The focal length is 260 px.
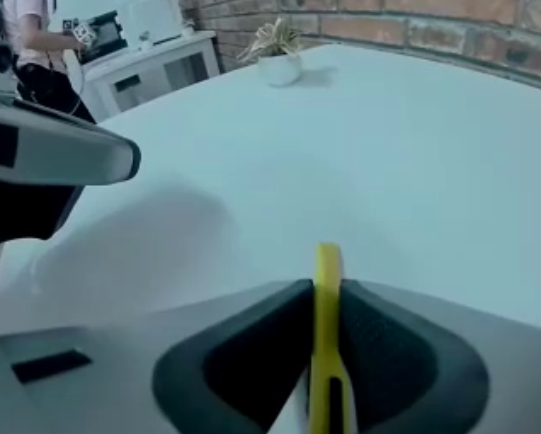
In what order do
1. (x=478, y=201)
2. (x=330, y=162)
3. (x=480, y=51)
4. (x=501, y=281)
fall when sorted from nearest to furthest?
(x=501, y=281) < (x=478, y=201) < (x=330, y=162) < (x=480, y=51)

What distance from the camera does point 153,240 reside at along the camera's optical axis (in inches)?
7.08

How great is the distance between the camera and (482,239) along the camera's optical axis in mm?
110

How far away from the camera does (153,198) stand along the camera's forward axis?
8.42 inches

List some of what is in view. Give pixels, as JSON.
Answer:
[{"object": "person", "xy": [43, 19]}, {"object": "slim yellow utility knife", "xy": [327, 359]}]

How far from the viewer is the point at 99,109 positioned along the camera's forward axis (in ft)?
4.158

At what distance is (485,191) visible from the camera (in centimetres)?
12.8

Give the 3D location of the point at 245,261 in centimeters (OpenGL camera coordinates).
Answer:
(-1.4, -2.5, -14.9)

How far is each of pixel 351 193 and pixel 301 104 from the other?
0.158 metres

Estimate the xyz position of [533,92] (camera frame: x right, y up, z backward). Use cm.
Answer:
(32.2, 14.1, -18.6)

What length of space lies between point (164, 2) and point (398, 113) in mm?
1304

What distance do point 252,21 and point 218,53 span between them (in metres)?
0.469

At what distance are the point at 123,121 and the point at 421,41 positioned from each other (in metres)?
0.501

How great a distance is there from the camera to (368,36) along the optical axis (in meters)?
0.388

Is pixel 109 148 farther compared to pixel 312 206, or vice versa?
pixel 312 206

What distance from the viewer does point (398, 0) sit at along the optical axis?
0.290m

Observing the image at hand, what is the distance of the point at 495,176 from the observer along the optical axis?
0.132 metres

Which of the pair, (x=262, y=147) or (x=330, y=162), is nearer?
(x=330, y=162)
